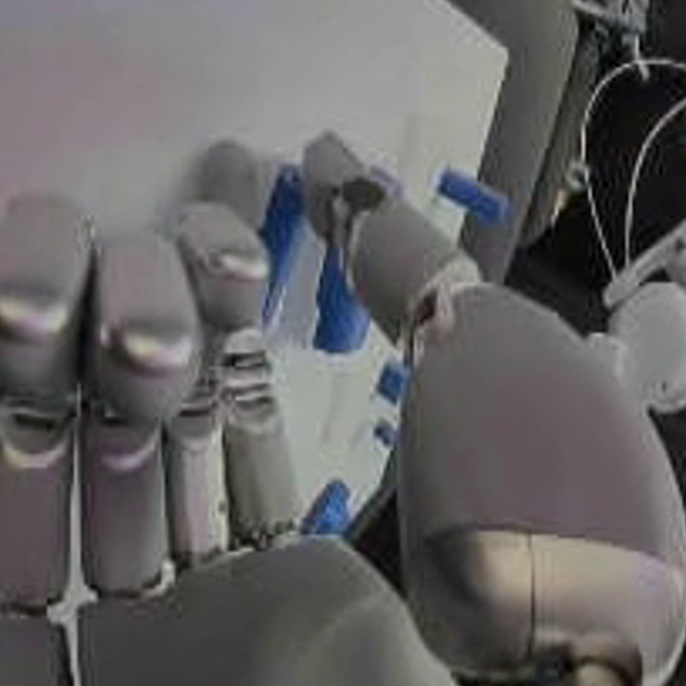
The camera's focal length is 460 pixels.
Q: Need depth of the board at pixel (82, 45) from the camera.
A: 8.1 centimeters
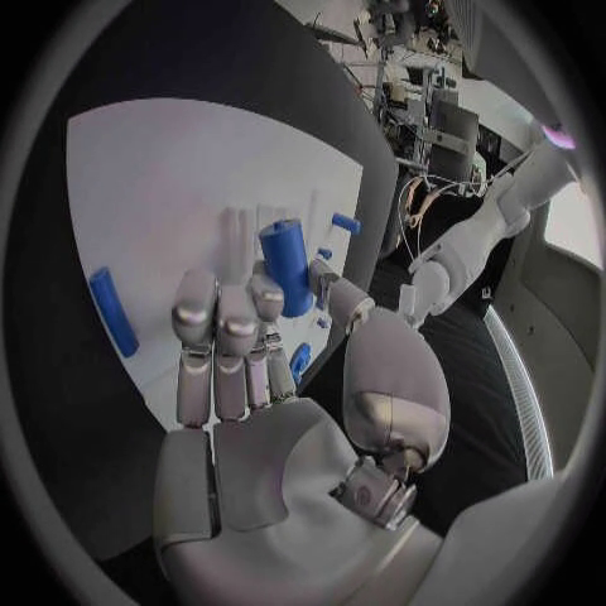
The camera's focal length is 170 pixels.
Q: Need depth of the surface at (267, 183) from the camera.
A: 14.5 centimeters
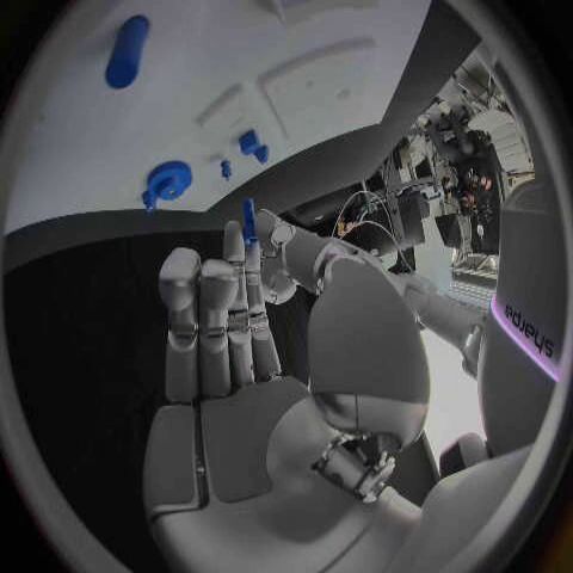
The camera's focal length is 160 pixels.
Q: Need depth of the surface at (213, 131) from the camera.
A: 13.4 centimeters
